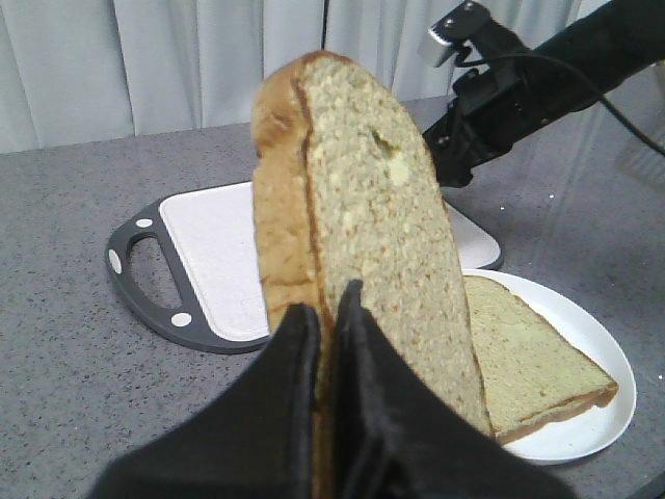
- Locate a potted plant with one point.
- I don't see the potted plant anywhere in the frame.
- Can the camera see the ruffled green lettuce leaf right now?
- No.
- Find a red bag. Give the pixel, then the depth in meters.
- I can't tell, because I don't see any red bag.
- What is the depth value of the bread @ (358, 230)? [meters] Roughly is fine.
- Roughly 0.14 m.
